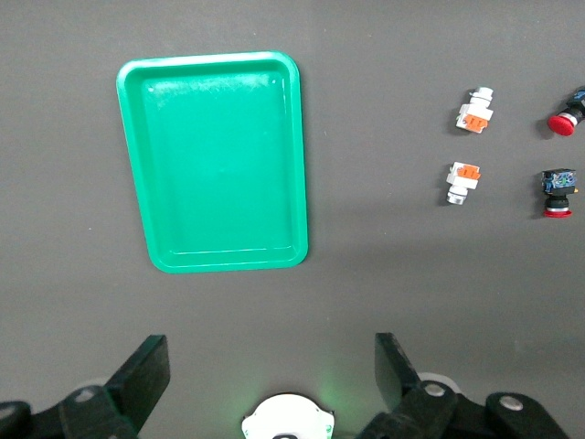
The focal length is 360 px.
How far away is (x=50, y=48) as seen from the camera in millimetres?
518

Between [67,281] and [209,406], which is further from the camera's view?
[209,406]

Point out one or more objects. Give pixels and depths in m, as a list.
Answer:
- green tray (137, 183): 0.552 m

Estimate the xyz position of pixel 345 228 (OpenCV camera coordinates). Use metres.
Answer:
(0.086, 0.008, 0.604)

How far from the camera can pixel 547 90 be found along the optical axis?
537 millimetres

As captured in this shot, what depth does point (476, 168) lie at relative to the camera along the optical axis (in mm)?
548

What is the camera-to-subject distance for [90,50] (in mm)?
519

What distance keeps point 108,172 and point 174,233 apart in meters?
0.144

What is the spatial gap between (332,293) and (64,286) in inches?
19.12

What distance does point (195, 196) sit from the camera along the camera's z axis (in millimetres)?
585

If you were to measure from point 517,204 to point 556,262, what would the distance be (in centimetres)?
14.0

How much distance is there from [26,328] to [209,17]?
2.120 ft

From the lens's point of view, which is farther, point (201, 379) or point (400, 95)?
point (201, 379)

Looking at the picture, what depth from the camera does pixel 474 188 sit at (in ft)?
1.914

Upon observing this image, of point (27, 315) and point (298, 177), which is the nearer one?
point (298, 177)

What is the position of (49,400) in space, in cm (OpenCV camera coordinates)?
(-49.9, 35.9, 71.4)

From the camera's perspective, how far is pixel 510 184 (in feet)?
1.906

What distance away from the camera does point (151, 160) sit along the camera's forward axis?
0.562 metres
